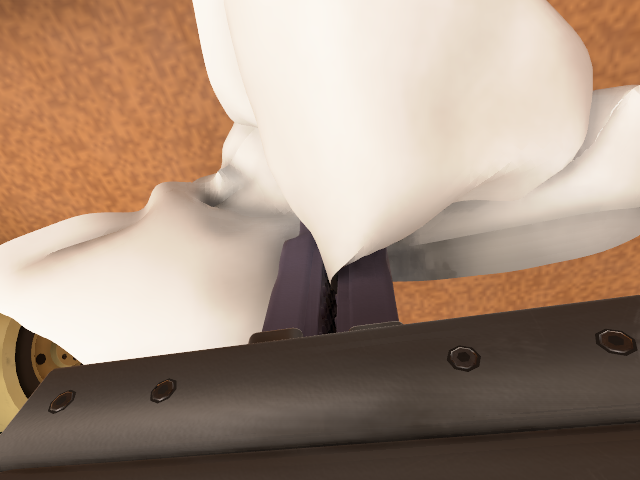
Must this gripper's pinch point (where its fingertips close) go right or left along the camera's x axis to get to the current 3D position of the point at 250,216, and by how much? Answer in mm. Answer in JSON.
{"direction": "left", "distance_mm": 40}

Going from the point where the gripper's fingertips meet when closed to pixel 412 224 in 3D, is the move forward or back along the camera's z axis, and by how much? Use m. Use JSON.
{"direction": "back", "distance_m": 0.065}

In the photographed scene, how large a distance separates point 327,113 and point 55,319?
134 mm

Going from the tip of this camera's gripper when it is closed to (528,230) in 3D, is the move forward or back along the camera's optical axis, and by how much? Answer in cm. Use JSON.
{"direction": "back", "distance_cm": 4.5}

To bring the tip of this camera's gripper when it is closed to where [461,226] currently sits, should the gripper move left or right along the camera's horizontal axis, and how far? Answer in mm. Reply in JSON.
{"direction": "right", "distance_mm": 39}

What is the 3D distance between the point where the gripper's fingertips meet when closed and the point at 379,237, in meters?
0.067

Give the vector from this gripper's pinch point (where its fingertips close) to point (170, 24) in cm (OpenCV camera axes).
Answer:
(-12.2, -15.4, 13.4)

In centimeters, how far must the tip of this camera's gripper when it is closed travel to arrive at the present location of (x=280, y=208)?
3.4

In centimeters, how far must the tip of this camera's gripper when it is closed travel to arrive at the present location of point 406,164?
7.5

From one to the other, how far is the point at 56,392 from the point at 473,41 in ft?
0.361

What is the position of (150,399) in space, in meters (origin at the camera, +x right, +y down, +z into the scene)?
(-0.029, 0.027, 0.064)

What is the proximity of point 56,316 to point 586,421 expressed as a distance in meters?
0.166

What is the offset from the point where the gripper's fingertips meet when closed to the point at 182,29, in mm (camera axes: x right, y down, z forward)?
(-113, -151, 135)

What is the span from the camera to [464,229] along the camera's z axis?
0.405ft

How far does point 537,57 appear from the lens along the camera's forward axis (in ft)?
0.280

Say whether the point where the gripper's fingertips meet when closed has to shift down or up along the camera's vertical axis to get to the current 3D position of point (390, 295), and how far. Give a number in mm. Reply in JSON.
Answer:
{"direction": "down", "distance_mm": 24}

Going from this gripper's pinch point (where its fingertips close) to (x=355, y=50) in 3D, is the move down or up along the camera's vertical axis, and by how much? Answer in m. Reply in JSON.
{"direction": "up", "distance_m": 0.028}

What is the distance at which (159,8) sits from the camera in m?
0.280

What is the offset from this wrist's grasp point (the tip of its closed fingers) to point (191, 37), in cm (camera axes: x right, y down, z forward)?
(-10.7, -14.6, 13.8)

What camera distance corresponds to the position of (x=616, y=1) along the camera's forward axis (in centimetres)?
26.3
